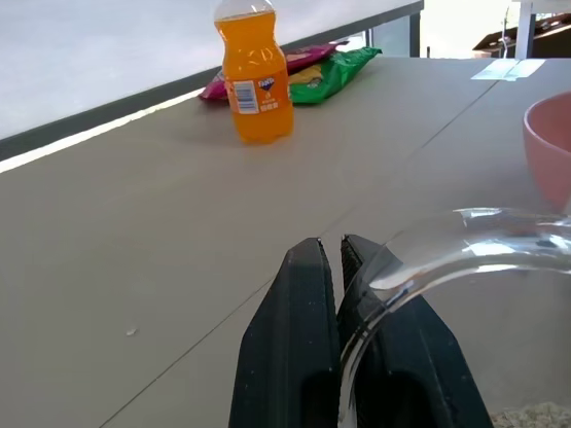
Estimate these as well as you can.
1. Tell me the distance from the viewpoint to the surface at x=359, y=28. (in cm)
114.3
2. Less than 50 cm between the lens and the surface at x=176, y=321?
yep
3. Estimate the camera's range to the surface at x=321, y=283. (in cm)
7.4
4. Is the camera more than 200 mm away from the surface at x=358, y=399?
nope
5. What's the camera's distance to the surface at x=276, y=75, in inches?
15.4
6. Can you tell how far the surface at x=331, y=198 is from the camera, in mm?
301
